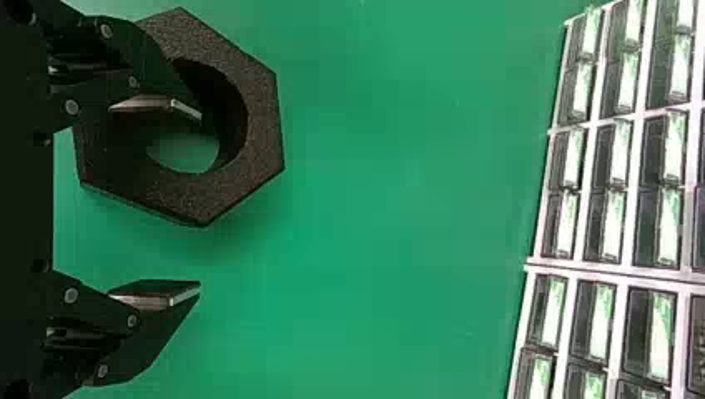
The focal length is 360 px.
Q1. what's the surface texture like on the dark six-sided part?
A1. fine, grainy speckle

Q2. Tell me the distance from the viewpoint to point (554,88). Give it in centimetres. Leave out the unit.
A2. 45.0

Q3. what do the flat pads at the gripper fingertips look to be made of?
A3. They look like metal, going by the silvery shine.

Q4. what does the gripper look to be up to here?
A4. lining up with a hex-shaped part, maybe to grasp it

Q5. 19 cm — is point (527,113) closer than that to the camera? True or false?
A5. false

Q6. How far does point (298,178) lie from the point of view of this shot? Give it in centimetres. Leave out the unit.
A6. 28.5

Q7. Looking at this photo, what's the depth of the nut at (260,125)? Give it in centimetres. Leave out the unit.
A7. 23.2

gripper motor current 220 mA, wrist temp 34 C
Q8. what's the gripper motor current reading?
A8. 220 mA

